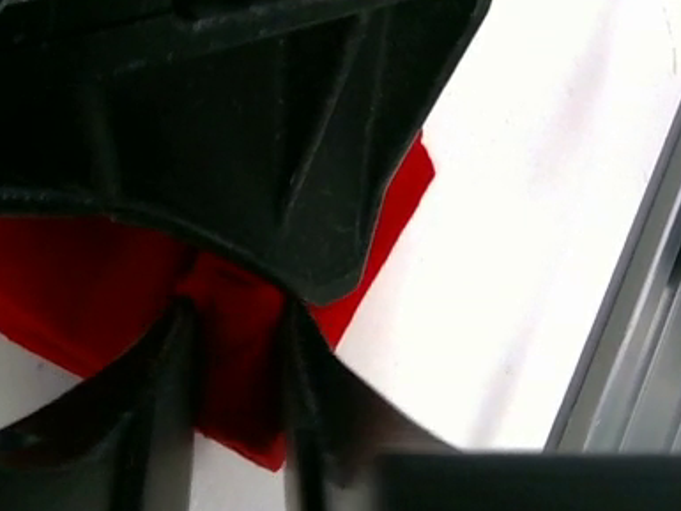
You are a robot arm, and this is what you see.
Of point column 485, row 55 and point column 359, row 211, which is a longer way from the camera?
I think point column 485, row 55.
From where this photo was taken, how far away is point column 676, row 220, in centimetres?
That's 26.8 centimeters.
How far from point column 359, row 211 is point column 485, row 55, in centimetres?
Straight line: 10.9 centimeters.
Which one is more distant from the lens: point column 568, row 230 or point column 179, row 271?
point column 568, row 230
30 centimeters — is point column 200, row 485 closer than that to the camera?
yes
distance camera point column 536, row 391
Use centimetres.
Estimated at 23.4 centimeters.
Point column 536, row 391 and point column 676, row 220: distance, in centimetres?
It's about 9.0 centimeters.
